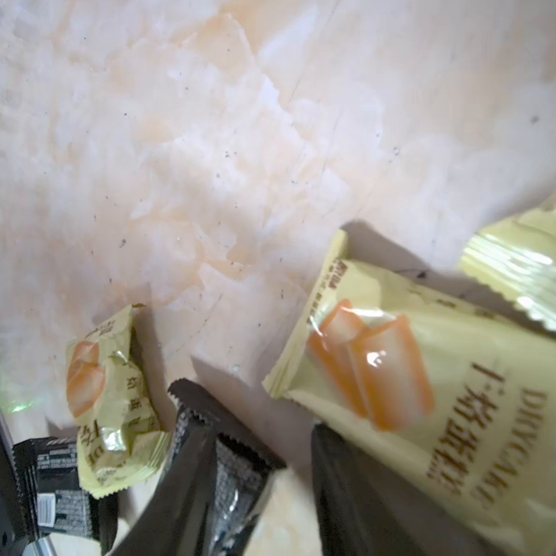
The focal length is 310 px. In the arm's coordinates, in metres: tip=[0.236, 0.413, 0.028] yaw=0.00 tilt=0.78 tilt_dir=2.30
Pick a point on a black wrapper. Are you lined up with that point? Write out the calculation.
Black wrapper: pixel (235, 471)
Where the gripper would land if it went straight down: (288, 431)
Offset right in the picture ≈ -0.012 m
Offset up in the picture ≈ -0.010 m
Picture right, in the arm's axes = (cos(yaw), sin(yaw)) = (cos(0.00), sin(0.00)) = (1.000, 0.000)
Picture up, in the arm's axes = (-sin(yaw), cos(yaw)) = (0.000, 1.000)
Move = offset right × picture right + offset up × picture up = -0.012 × (1.000, 0.000) + (-0.010) × (0.000, 1.000) = (-0.012, -0.010) m
Goal = tip + move = (0.236, 0.413) + (-0.012, -0.010) = (0.224, 0.403) m
Length of the move = √((-0.012)² + (-0.010)²) = 0.016 m
Lined up (within 0.02 m)? 0.016 < 0.02, so yes
